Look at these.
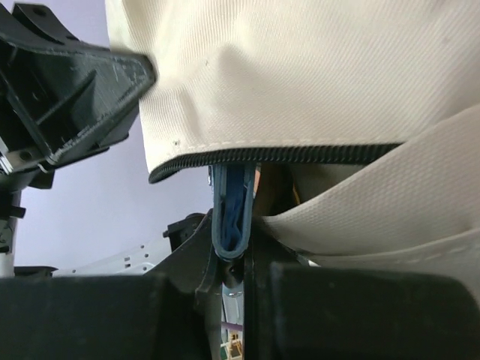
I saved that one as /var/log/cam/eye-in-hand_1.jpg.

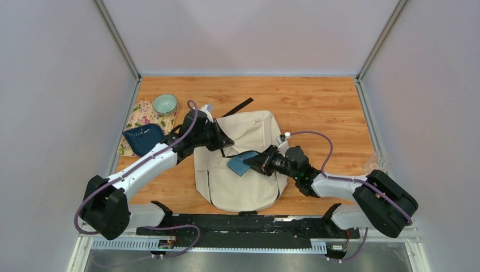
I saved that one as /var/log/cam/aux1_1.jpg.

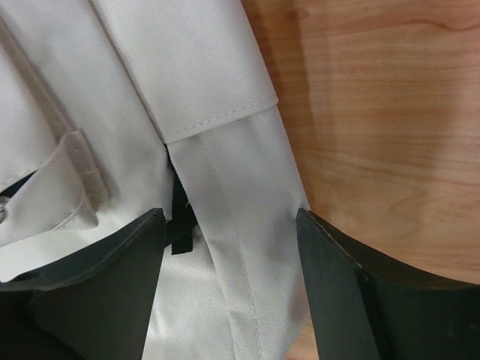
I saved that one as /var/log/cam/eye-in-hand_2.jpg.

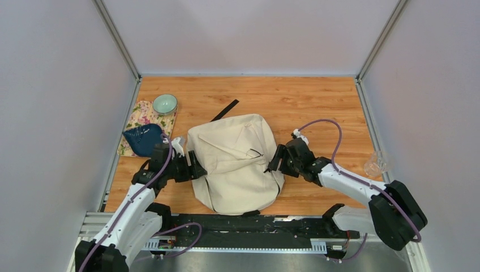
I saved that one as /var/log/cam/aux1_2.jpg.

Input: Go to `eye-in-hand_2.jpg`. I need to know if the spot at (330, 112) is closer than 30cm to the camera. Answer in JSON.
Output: {"result": true}
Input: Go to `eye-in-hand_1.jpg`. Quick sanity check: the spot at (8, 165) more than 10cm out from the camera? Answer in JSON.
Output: {"result": true}
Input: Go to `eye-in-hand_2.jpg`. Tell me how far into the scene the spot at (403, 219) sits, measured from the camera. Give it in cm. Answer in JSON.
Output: {"result_cm": 14.5}
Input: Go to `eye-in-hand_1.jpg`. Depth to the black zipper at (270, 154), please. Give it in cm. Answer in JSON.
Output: {"result_cm": 10.4}
